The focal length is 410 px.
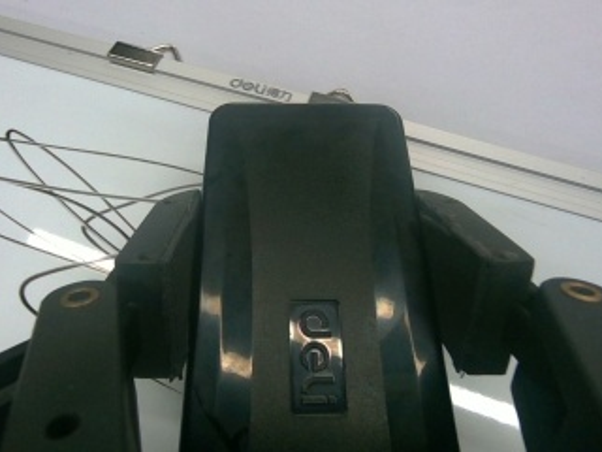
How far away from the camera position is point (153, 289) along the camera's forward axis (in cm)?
6.7

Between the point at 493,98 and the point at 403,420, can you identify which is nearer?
the point at 403,420

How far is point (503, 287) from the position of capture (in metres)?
0.070

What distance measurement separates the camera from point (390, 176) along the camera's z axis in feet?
0.305

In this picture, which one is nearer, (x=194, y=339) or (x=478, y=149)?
(x=194, y=339)

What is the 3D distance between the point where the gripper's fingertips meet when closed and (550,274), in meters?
0.072

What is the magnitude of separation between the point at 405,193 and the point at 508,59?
0.406 ft

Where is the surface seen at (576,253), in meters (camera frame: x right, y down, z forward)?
(0.082, 0.008, 0.127)

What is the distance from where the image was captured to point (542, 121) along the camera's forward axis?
0.162 metres

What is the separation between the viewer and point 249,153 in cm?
9.2

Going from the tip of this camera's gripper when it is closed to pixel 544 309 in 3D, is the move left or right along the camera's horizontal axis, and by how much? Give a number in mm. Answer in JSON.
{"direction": "right", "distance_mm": 37}

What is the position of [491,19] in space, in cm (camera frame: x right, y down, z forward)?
(8.6, -9.3, 18.8)

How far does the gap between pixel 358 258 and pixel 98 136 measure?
0.099 m

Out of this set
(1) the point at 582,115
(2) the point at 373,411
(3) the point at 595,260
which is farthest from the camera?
(1) the point at 582,115

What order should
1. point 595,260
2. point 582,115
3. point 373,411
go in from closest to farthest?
point 373,411
point 595,260
point 582,115

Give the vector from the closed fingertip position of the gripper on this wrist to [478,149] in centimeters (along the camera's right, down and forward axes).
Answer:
(5.7, -3.2, 2.6)

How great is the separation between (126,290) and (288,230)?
0.033 meters

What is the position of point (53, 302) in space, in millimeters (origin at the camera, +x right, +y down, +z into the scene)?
(-40, 12, 64)

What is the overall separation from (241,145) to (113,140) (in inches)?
2.42

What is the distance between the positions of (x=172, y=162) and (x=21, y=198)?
46mm

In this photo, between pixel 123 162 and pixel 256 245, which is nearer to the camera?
pixel 256 245

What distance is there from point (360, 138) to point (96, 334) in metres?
0.068

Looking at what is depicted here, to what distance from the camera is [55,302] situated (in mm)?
64

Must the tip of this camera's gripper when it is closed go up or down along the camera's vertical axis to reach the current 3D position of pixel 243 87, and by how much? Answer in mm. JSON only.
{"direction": "up", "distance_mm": 54}

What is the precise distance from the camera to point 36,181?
0.122 m

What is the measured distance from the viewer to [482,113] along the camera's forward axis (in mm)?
161

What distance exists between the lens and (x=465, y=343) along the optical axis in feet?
0.247
